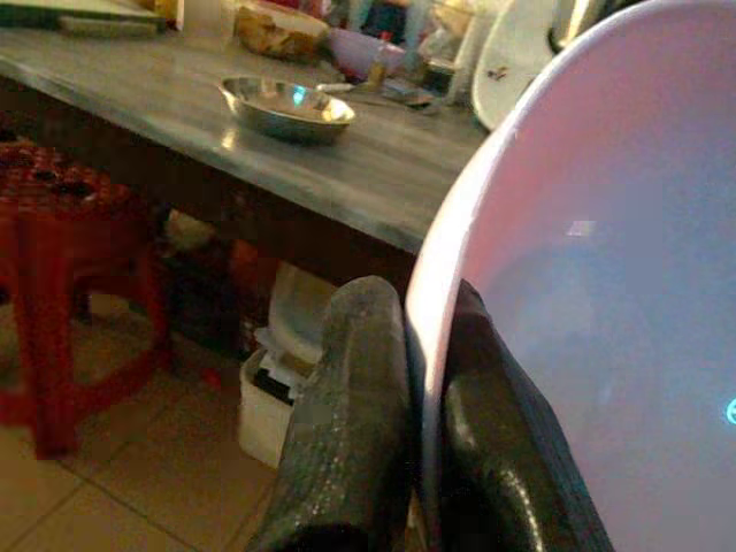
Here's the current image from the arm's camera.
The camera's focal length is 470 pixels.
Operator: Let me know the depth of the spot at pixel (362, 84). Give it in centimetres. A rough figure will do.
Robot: Around 78 cm.
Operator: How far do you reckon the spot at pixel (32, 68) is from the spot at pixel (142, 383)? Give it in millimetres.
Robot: That's roughly 679 mm.
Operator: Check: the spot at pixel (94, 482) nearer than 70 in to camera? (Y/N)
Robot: Y.
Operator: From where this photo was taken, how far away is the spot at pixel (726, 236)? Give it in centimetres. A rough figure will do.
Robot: 13 cm or so.
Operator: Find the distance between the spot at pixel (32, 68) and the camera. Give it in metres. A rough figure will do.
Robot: I'd say 0.42 m.
